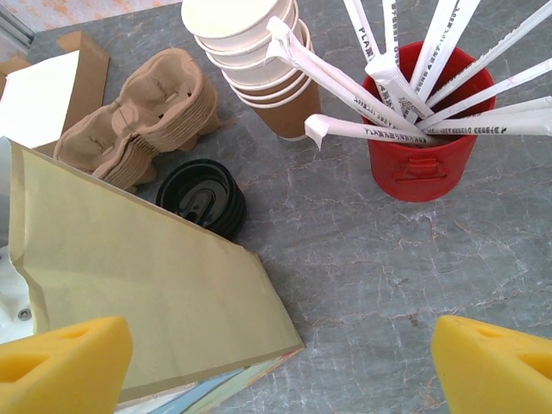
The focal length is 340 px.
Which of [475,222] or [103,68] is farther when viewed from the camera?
[103,68]

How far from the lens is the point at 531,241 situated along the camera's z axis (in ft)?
0.973

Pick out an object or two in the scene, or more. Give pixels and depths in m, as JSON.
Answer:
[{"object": "bench", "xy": [371, 250], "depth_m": 0.338}]

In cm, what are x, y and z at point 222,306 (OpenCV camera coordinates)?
(-3.7, 6.6, 21.6)

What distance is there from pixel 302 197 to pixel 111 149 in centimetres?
26.3

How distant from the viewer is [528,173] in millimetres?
316

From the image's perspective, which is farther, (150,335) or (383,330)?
(383,330)

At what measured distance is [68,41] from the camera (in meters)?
0.554

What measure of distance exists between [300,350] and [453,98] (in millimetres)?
262

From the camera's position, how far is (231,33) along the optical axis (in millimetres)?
245

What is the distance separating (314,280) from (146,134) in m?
0.248

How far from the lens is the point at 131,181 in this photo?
40.8 centimetres

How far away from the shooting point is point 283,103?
0.320 metres

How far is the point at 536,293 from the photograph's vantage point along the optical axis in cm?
28.3

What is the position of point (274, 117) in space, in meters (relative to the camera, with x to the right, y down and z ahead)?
(-0.005, -0.090, 0.351)

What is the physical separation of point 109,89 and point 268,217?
382 millimetres

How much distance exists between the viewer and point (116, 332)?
86 mm

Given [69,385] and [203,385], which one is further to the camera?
[203,385]
